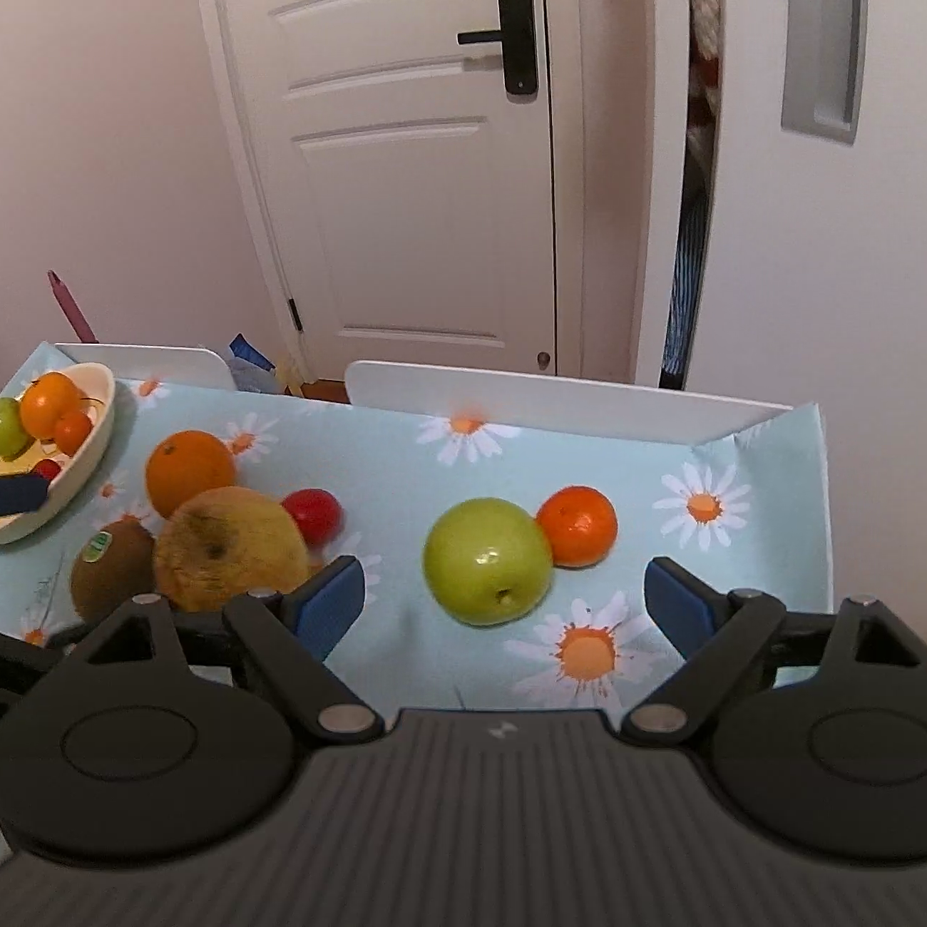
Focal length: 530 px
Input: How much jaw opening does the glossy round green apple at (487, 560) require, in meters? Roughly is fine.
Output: 0.05 m wide.
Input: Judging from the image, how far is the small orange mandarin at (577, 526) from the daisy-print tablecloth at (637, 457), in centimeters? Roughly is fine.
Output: Looks like 8 cm.
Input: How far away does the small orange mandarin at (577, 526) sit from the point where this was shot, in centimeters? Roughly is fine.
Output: 23 cm.
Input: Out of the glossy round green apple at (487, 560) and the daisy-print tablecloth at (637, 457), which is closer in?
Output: Closer: the glossy round green apple
